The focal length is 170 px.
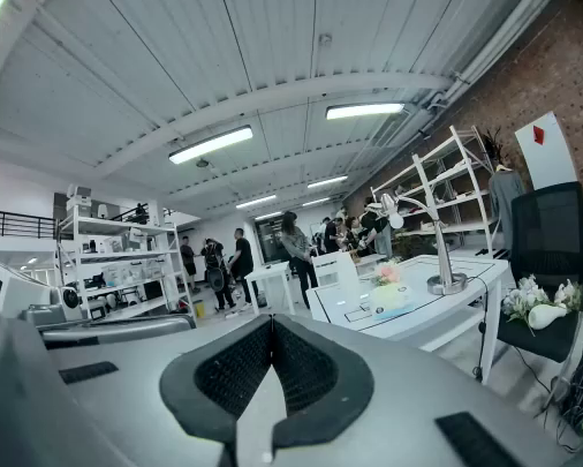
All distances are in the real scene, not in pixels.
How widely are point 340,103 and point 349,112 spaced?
523 millimetres

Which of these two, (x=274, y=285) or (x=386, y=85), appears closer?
(x=386, y=85)

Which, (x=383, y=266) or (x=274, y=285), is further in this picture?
(x=274, y=285)

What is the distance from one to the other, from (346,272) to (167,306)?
3899 millimetres

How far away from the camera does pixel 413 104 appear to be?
2.321 meters

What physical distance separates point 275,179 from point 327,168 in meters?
1.581

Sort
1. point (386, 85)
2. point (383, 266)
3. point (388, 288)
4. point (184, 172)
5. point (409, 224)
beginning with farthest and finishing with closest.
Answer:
point (409, 224), point (184, 172), point (386, 85), point (383, 266), point (388, 288)

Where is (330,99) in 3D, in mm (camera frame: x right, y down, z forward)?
(612, -1969, 2187)

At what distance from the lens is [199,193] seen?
3918 mm

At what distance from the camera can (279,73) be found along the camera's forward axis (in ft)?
5.039

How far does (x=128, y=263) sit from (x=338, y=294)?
8.459ft

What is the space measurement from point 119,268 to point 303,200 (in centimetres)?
479.0

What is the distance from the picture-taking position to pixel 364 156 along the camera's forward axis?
14.422 feet

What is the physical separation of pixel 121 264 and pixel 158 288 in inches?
128.37

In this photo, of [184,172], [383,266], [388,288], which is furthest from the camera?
[184,172]

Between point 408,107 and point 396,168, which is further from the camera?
point 396,168

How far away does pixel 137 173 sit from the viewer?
2.346 meters

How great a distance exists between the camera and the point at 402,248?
3.746 m

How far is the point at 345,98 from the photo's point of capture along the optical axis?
2.204m

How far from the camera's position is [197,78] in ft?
4.171

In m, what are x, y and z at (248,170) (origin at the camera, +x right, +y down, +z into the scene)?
(-0.968, -1.449, 3.727)

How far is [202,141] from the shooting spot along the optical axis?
1.882 metres

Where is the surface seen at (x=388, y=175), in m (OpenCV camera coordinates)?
(2.802, -1.620, 4.558)
